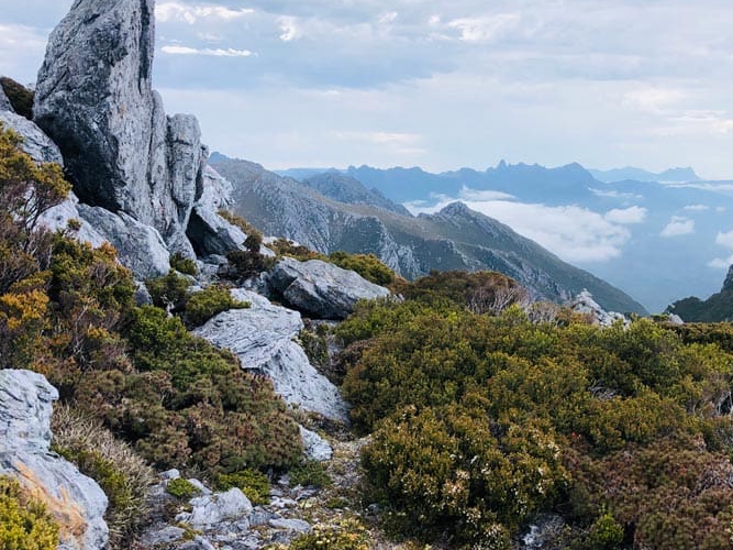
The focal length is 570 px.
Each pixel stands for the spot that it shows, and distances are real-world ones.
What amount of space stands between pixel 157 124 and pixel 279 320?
1496cm

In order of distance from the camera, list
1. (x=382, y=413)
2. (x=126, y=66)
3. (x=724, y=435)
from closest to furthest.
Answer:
(x=724, y=435)
(x=382, y=413)
(x=126, y=66)

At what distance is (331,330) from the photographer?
2468 centimetres

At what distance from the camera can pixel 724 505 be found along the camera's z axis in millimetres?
9713

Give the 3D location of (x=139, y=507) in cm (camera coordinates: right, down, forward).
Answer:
(-377, 385, 950)

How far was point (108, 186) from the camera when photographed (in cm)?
2591

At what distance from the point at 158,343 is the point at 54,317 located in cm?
280

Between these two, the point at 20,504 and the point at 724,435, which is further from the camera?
the point at 724,435

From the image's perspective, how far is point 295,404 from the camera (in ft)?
53.7

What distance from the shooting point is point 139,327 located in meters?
16.3

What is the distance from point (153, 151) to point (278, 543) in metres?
24.7

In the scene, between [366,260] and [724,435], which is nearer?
[724,435]

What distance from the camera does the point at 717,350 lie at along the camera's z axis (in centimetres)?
1986

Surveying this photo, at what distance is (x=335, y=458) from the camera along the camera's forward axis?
45.4 feet

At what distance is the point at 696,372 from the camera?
55.9 feet

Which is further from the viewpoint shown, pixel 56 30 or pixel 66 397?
pixel 56 30

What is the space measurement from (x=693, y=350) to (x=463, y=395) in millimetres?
9039

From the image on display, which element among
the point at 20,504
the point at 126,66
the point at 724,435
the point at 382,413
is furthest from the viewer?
the point at 126,66

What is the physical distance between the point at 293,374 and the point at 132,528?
9.14m

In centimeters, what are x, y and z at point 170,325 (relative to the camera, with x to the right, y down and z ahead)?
(-584, 149, 1701)

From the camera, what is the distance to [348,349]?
2133 centimetres

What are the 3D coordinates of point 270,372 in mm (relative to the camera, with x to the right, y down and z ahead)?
(-2942, 2986, 17556)

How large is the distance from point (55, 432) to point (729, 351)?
2104cm
